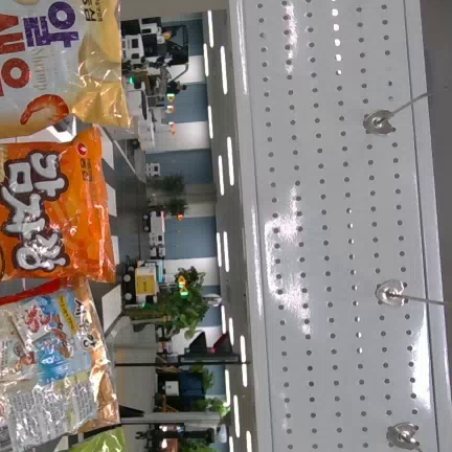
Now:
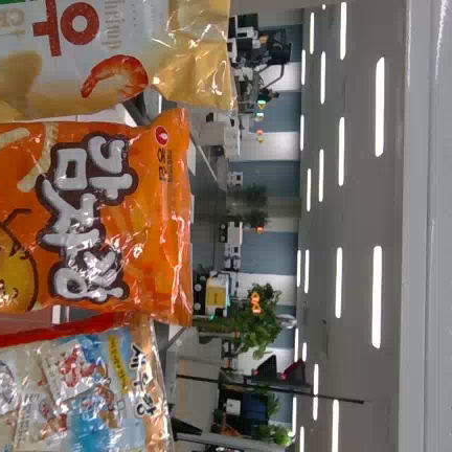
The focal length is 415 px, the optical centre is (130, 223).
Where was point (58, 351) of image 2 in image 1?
[22, 308]
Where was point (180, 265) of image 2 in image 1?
[103, 239]
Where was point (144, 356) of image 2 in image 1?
[85, 306]
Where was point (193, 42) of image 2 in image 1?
[97, 83]
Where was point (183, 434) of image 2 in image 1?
[127, 418]
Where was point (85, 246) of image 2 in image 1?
[36, 231]
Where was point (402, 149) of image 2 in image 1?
[238, 148]
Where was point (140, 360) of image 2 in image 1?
[82, 310]
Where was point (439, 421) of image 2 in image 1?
[272, 316]
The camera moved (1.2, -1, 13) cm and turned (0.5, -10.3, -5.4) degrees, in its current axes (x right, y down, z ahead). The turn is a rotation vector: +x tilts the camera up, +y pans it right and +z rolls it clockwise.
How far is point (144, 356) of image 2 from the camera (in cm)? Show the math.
Same point in image 1: (85, 306)
Lens distortion: small
Corrected for the turn = (85, 306) rotated by (-0.5, 10.3, 5.4) degrees = (152, 308)
Disparity in y = 308 - 356 = -48 px
Pixels from centre = 308 - 223 = 85 px
Depth = (focal length * move down - pixels from centre * move ahead) / disparity = (415 * (-1) - 85 * 13) / (-48) = (-415 - 1105) / (-48) = -1520 / (-48) = 31.7 cm
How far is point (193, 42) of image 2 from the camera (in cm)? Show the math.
Same point in image 1: (97, 83)
Lens distortion: small
Corrected for the turn = (97, 83) rotated by (-0.5, 10.3, 5.4) degrees = (185, 87)
Disparity in y = 87 - 42 = 45 px
Pixels from centre = 87 - 223 = -136 px
Depth = (focal length * move down - pixels from centre * move ahead) / disparity = (415 * (-1) - (-136) * 13) / 45 = (-415 - (-1768)) / 45 = 1353 / 45 = 30.1 cm
